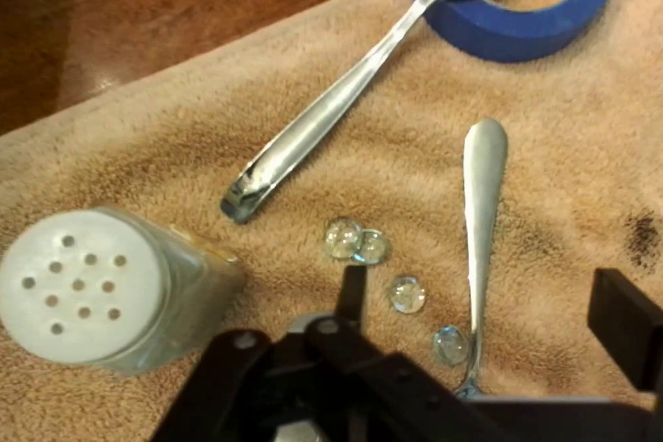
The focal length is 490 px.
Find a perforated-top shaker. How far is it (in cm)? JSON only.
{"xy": [117, 289], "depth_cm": 12.8}
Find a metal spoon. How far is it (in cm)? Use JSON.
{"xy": [485, 146], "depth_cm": 25.4}
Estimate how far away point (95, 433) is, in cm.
21.7
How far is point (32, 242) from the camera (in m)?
0.127
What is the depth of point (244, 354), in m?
0.106
